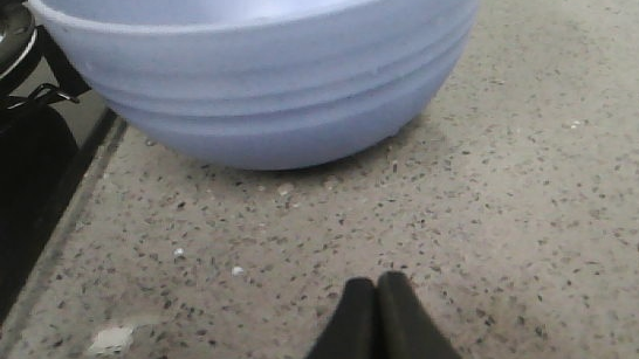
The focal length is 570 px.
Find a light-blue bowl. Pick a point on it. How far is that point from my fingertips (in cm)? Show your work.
Where the fingertips would meet: at (382, 317), depth ≈ 11.7 cm
Light-blue bowl: at (275, 23), depth ≈ 13.2 cm
Forward = object depth - fingertip depth = 13.2 - 11.7 = 1.5 cm
Right of the fingertips ≈ -2.5 cm
Down from the fingertips ≈ -6.4 cm
Total distance = √(forward² + right² + down²) = √(1.5² + (-2.5)² + (-6.4)²) = 7.0 cm
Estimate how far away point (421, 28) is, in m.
0.156
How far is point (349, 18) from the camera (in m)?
0.138
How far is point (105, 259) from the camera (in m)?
0.183
